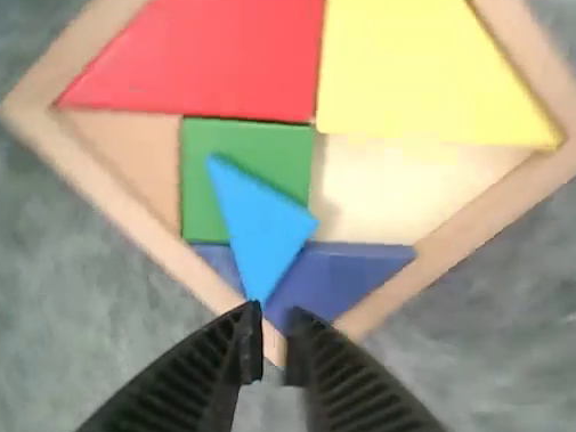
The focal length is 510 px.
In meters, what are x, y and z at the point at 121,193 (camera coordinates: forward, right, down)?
(0.152, -0.048, -0.007)

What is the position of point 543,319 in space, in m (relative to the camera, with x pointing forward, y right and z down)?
(0.173, 0.087, 0.036)

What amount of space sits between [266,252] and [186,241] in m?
0.026

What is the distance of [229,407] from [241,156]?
0.069 m

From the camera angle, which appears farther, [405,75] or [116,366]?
[116,366]

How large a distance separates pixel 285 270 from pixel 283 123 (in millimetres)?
42

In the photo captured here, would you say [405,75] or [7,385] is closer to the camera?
[405,75]

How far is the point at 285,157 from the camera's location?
147 mm

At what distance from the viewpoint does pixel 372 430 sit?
0.284 ft

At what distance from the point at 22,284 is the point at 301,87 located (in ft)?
0.361

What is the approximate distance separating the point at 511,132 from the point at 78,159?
12.4 cm

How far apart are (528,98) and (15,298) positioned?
0.170 meters

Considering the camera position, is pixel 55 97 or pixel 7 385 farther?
pixel 7 385

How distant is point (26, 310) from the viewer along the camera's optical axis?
0.566 feet

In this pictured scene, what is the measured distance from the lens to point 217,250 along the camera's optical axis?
15.7 centimetres

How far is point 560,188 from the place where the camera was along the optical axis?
15.9 cm

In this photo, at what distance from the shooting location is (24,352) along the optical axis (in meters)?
0.178

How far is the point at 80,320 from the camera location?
0.570ft

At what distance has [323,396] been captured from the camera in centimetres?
9.6

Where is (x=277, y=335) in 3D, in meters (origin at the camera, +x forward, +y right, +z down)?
(0.166, -0.003, 0.039)

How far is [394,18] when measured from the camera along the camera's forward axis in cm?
13.8
